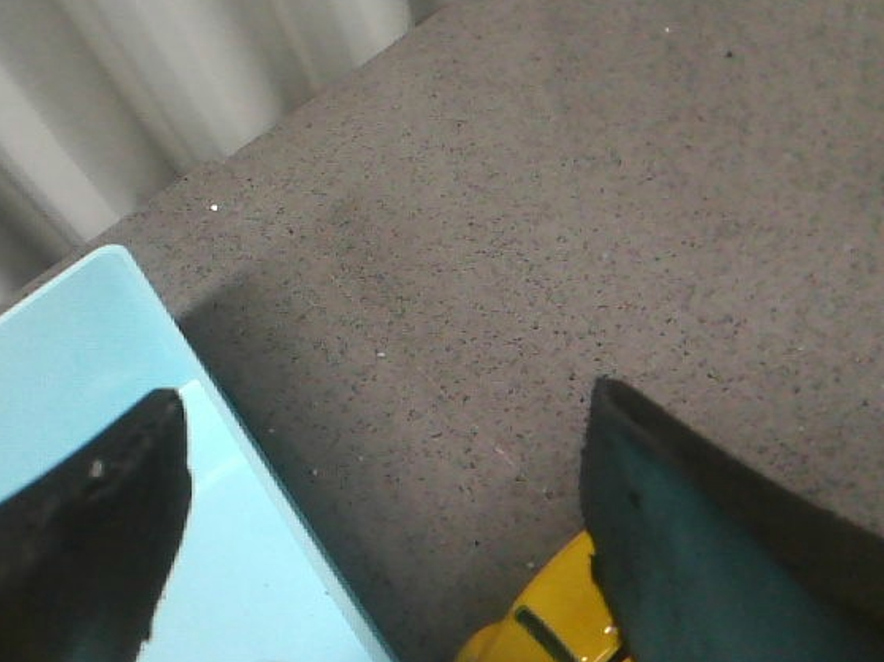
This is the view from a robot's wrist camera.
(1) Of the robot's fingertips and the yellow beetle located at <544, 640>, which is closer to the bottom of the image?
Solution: The yellow beetle located at <544, 640>
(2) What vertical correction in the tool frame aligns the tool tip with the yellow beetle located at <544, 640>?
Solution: Down by 141 mm
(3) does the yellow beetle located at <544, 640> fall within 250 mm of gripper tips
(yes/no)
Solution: Yes
